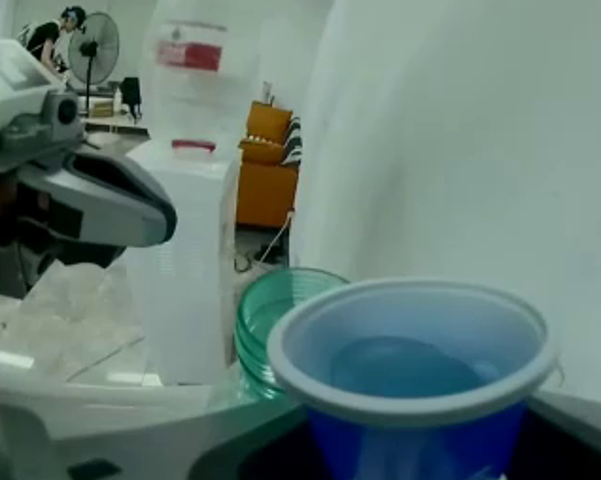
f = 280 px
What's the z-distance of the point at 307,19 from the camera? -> Roughly 3073 mm from the viewpoint.
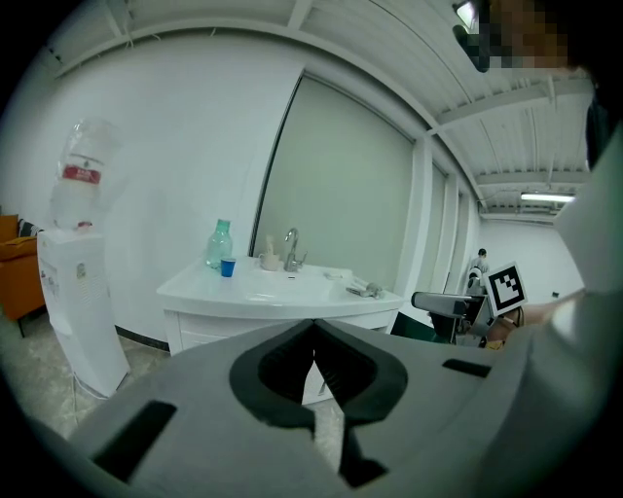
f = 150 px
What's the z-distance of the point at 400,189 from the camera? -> Roughly 1473 mm from the viewpoint.
